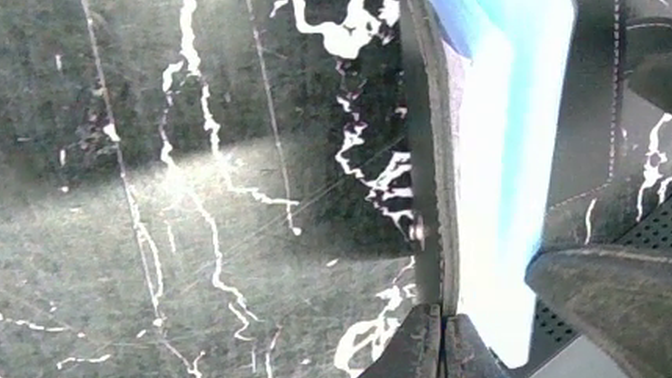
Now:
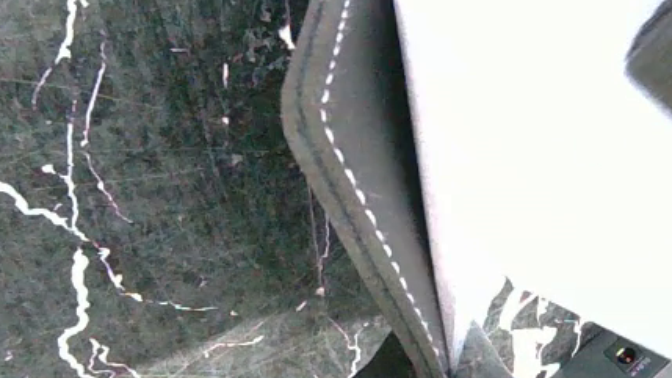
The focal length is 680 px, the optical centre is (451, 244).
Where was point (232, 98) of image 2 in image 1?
[69, 173]
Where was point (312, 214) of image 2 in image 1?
[144, 261]
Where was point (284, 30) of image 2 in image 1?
[108, 127]
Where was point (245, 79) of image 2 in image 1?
[78, 160]
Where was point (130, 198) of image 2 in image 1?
out of view
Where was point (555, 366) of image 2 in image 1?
out of view
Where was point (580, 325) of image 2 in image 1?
hidden
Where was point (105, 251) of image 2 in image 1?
out of view
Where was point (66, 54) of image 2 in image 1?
out of view
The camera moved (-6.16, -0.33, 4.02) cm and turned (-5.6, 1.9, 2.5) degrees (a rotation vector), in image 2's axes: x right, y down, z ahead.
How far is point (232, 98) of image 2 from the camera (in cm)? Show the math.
Match in image 1: (69, 173)
Lens distortion: small
Without the rotation = (69, 173) rotated by (5.6, -1.9, -2.5) degrees = (29, 121)
Shift in x = 29 - 232 = -203 px
Pixels from centre = 29 - 451 = -422 px
Depth = (focal length * move right - pixels from centre * move ahead) / shift = (680 * (-6.16) - (-422) * 4.02) / (-203) = (-4188.8 - (-1696.44)) / (-203) = -2492.36 / (-203) = 12.3 cm
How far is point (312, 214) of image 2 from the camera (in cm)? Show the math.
Match in image 1: (144, 261)
Lens distortion: small
Without the rotation = (144, 261) rotated by (5.6, -1.9, -2.5) degrees = (116, 208)
Shift in x = 116 - 312 = -196 px
Pixels from centre = 116 - 451 = -335 px
Depth = (focal length * move right - pixels from centre * move ahead) / shift = (680 * (-6.16) - (-335) * 4.02) / (-196) = (-4188.8 - (-1346.7)) / (-196) = -2842.1 / (-196) = 14.5 cm
